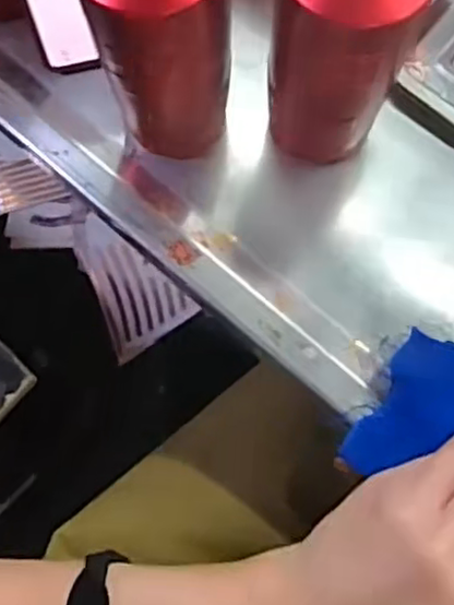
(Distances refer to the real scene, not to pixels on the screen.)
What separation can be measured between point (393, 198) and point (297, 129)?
549 mm

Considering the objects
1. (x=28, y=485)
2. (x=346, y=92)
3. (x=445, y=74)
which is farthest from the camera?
(x=28, y=485)

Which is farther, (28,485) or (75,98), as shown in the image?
(28,485)

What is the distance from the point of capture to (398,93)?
0.51 meters

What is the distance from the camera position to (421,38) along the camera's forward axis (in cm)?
53.2

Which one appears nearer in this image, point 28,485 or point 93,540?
point 93,540

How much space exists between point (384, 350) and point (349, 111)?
0.15 meters

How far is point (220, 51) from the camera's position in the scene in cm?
41.9

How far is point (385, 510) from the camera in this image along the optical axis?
352 millimetres

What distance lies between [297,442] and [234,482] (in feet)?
0.21

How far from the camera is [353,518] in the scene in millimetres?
362

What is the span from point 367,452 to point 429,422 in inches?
1.52

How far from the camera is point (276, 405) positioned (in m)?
0.65

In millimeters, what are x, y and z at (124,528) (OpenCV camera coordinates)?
(-74, 161, 565)

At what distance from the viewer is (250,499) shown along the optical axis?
60.4 cm

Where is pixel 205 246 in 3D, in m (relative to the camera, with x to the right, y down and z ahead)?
(-0.014, -0.040, 0.494)

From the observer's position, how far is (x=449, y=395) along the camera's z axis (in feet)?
1.40

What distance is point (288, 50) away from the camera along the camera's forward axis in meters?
0.40

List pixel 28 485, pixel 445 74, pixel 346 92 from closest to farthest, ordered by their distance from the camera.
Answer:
pixel 346 92
pixel 445 74
pixel 28 485

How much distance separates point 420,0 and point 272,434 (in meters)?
0.39

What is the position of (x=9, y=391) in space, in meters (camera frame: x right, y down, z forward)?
(-0.175, 0.068, 0.606)

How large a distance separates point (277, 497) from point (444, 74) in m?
0.36
